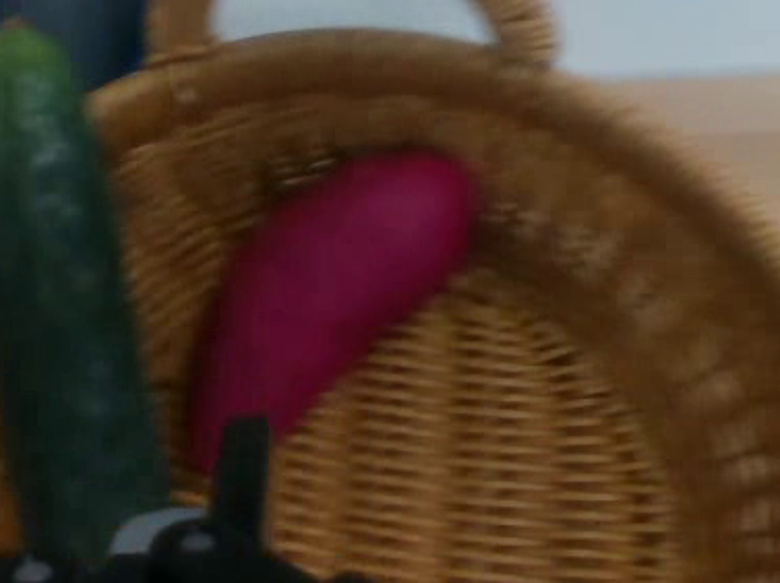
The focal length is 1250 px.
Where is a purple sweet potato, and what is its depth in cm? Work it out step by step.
Position in the image: (325, 280)
Endpoints: (190, 410), (452, 160)
Apparent size = √((452 - 190)² + (410 - 160)²) = 362 px
True size ≈ 10.0 cm
Distance from the camera = focal length × true size / apparent size = 1250 × 10.0 / 362 = 34.5 cm
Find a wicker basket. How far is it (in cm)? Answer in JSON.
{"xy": [667, 267], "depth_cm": 32.4}
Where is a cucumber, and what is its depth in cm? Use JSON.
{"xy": [56, 311], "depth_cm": 30.2}
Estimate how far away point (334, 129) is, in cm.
35.2
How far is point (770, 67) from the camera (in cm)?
39.9
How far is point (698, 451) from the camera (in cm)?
32.9
